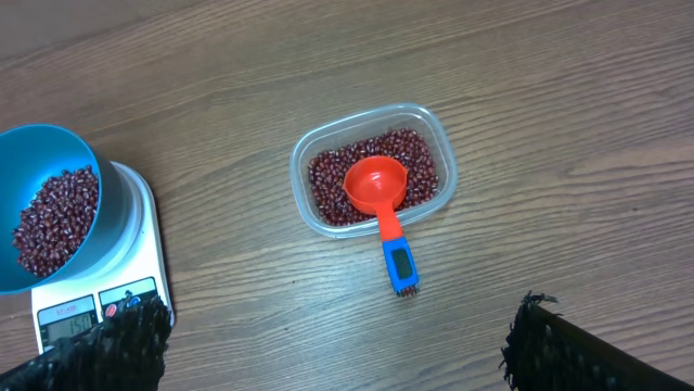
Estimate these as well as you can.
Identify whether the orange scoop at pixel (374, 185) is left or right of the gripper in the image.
Right.
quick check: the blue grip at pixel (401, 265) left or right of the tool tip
Right.
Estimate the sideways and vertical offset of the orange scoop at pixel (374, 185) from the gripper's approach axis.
3.1cm right and 8.0cm down.
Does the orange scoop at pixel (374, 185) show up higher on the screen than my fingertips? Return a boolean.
True.
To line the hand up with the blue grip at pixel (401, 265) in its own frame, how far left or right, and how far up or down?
4.7cm right and 10.6cm down.
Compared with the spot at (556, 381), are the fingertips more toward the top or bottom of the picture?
Top.
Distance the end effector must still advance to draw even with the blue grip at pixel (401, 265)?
~17.3cm.
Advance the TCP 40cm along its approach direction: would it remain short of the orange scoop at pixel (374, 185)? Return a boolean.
False
